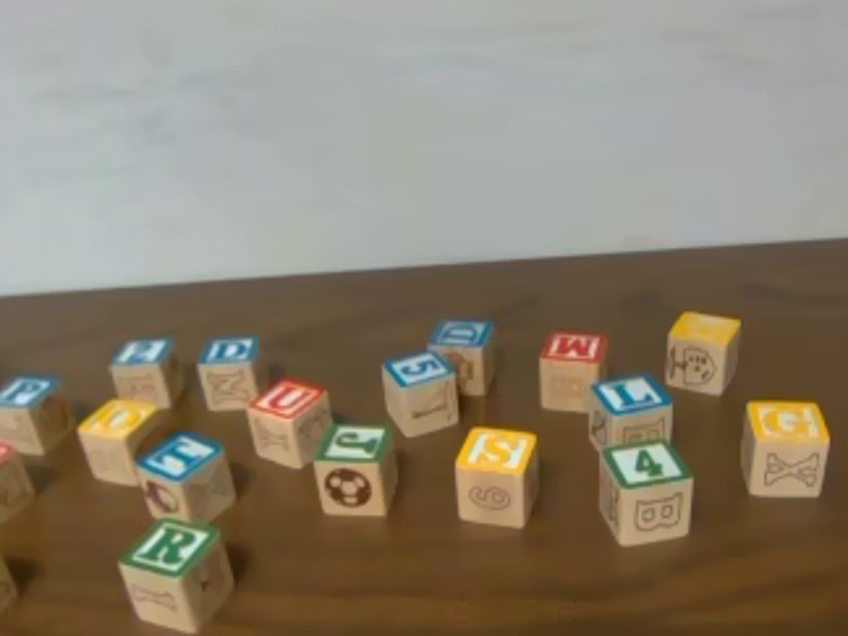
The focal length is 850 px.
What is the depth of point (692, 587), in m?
0.33
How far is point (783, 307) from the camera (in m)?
0.52
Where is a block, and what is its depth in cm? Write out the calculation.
Pixel: (174, 569)
Endpoints: (139, 618), (218, 534)
Apparent span = sqrt((218 - 139)^2 + (618 - 534)^2) = 115 px
True span ≈ 4.7 cm
Distance = focal length * true span / apparent span = 850 * 4.7 / 115 = 34.7 cm
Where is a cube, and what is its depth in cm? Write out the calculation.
Pixel: (498, 451)
Endpoints: (490, 521), (502, 431)
Apparent span = sqrt((502 - 490)^2 + (521 - 431)^2) = 91 px
True span ≈ 3.9 cm
Distance = focal length * true span / apparent span = 850 * 3.9 / 91 = 36.4 cm
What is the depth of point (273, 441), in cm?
42.0
